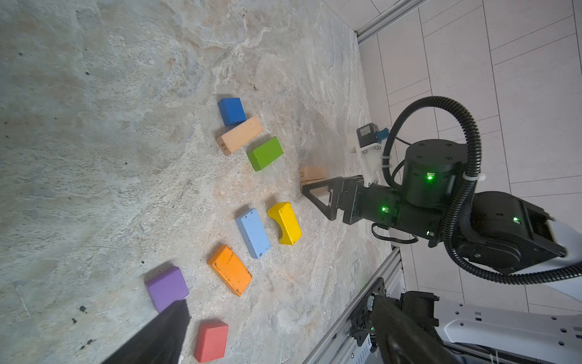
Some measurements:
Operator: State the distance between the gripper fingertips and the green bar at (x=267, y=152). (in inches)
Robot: 9.8 inches
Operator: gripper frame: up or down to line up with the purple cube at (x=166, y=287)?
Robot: Down
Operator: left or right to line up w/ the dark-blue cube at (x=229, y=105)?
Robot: Left
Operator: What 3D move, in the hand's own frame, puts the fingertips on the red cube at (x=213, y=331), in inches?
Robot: Left by 2.9 inches, down by 5.6 inches, forward by 3.1 inches
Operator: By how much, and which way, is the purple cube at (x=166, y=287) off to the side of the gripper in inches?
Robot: Left by 4.3 inches
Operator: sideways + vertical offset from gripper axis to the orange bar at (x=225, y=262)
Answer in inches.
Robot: Left by 2.6 inches, down by 3.7 inches
